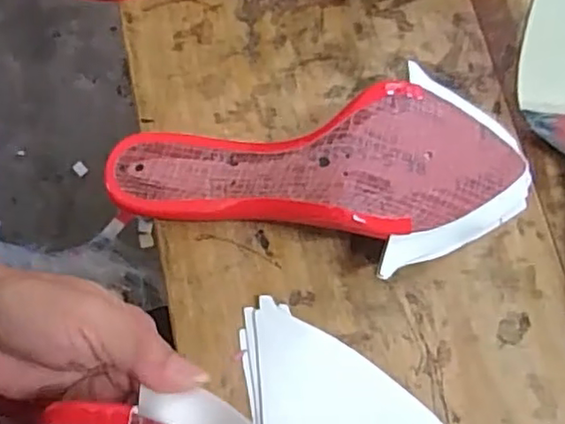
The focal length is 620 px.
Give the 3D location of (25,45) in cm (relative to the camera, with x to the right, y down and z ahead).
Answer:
(-49.7, -31.4, 119.6)

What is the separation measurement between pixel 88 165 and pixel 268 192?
83.8 centimetres

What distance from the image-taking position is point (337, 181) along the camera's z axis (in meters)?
0.343

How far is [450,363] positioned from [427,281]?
0.168 feet

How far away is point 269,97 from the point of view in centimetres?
42.8

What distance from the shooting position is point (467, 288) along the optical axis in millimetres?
392

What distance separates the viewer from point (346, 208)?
34.3 centimetres

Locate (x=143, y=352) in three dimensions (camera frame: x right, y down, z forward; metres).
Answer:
(-0.060, 0.060, 0.256)

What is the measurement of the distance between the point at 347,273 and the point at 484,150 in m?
0.108

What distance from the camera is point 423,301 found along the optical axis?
1.269ft

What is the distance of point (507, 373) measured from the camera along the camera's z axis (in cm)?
37.5

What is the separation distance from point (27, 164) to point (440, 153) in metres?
0.942

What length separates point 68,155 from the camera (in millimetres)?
1132

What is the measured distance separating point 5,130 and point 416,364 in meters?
1.003

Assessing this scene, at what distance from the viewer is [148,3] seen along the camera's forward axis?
1.449ft

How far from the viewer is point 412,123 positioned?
37.0cm

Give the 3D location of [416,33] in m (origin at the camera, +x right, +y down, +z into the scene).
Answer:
(0.087, -0.117, 0.457)

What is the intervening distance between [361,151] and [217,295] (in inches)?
4.57
